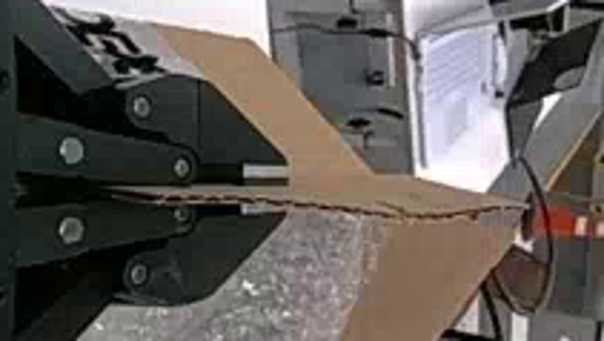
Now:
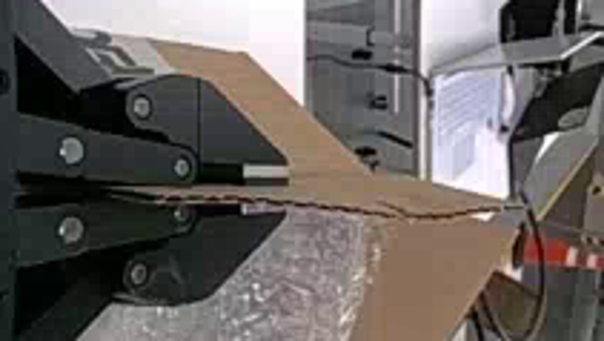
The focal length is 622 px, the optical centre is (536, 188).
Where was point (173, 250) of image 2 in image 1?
on the gripper
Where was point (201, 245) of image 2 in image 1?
on the gripper
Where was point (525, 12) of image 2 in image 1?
out of view
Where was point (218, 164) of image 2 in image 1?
on the gripper
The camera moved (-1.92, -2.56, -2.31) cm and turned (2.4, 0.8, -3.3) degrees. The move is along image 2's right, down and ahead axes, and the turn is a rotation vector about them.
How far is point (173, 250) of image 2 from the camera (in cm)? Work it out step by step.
Same point in image 1: it moves with the camera, so can't triangulate
Estimated depth ~ 15.2 cm
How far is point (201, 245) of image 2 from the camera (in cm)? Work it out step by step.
Same point in image 1: it moves with the camera, so can't triangulate
Estimated depth ~ 16.1 cm
